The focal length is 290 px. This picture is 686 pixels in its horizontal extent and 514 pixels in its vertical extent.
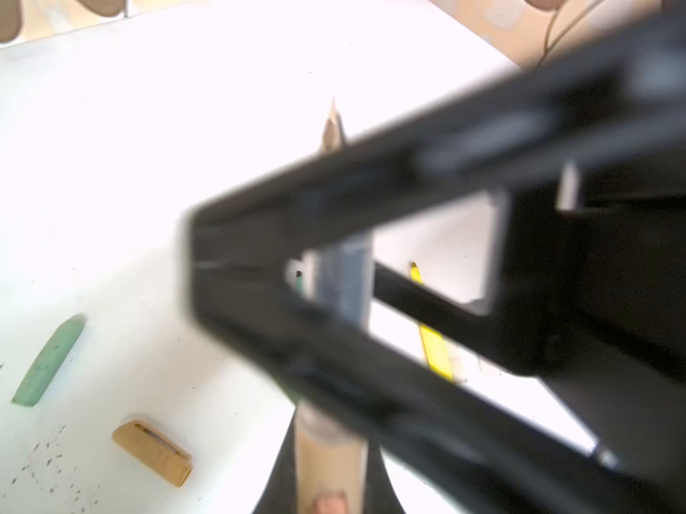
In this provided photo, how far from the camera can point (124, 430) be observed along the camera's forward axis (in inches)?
7.49

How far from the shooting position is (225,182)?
296 mm

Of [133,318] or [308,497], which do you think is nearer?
[308,497]

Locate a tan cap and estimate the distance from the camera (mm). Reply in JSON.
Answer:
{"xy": [152, 454], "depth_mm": 187}

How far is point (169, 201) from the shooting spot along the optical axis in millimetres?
276

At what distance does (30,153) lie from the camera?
0.273 metres

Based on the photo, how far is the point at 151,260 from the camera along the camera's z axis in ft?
0.816

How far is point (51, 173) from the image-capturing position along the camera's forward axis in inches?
10.55

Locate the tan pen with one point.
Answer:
(333, 133)

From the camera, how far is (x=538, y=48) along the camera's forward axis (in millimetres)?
516

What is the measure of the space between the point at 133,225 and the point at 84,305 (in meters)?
0.075

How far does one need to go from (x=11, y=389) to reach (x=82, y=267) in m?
0.092

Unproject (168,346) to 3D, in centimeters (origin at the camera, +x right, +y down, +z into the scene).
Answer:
(-14.0, 6.7, 22.3)

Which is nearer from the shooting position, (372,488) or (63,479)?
(372,488)

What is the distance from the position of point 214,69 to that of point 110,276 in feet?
0.920

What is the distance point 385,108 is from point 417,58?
0.132 m

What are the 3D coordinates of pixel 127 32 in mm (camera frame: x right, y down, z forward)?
(-293, -286, 374)

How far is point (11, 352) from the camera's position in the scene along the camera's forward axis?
0.666 ft

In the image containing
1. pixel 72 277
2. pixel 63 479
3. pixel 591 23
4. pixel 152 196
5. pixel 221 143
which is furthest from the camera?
pixel 591 23
